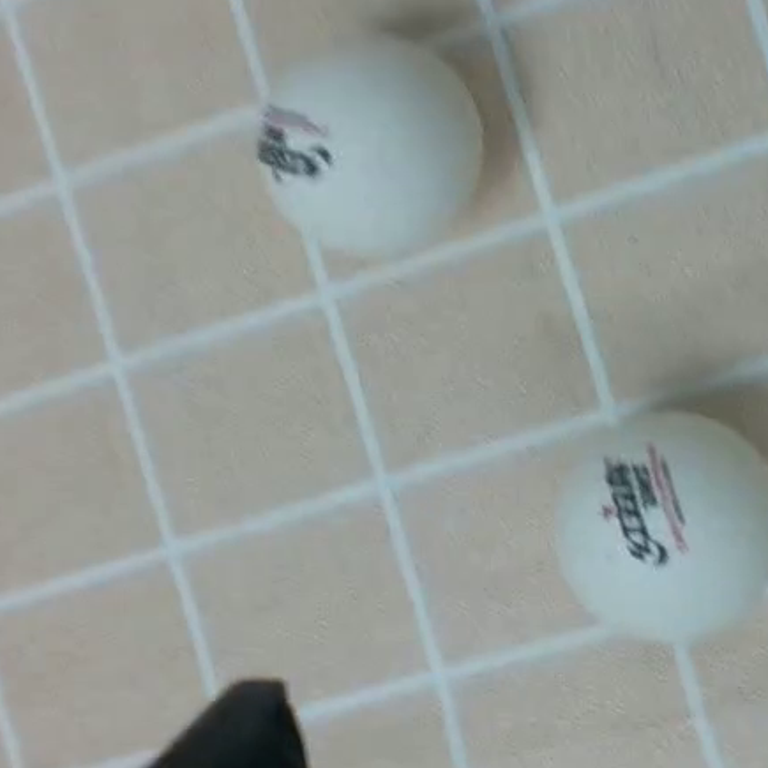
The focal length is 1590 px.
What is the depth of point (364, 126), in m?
0.265
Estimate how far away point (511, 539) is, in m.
0.300
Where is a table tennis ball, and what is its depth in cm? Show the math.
Position in the image: (673, 514)
Endpoints: (670, 414), (670, 643)
Size in the image = 643 - 414 = 229 px
Real size ≈ 3.8 cm
Depth = focal length × real size / size in the image = 1590 × 3.8 / 229 = 26.4 cm
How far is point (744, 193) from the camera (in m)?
0.287
